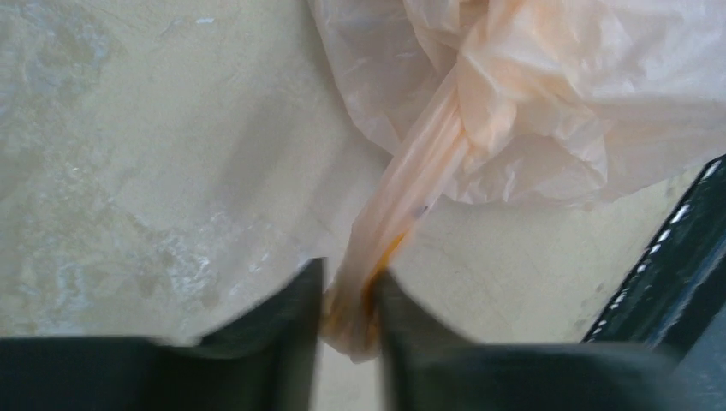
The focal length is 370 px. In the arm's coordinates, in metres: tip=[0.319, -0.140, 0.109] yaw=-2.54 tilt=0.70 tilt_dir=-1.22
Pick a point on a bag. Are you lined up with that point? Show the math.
Bag: at (545, 102)
Where the gripper would land, going straight down: (349, 269)
Error right in the picture ≈ 0.064 m
Error up in the picture ≈ 0.064 m
Picture right, in the arm's axes = (cos(yaw), sin(yaw)) = (cos(-2.54), sin(-2.54)) = (-0.824, -0.566)
Picture up, in the arm's axes = (-sin(yaw), cos(yaw)) = (0.566, -0.824)
Move = error right · picture right + error up · picture up = 0.064 · (-0.824, -0.566) + 0.064 · (0.566, -0.824) = (-0.017, -0.089) m
New position = tip + move = (0.319, -0.140) + (-0.017, -0.089) = (0.302, -0.229) m
Length of the move = √((-0.017)² + (-0.089)²) = 0.091 m
Lined up (within 0.02 m)? 0.091 ≥ 0.02, so no
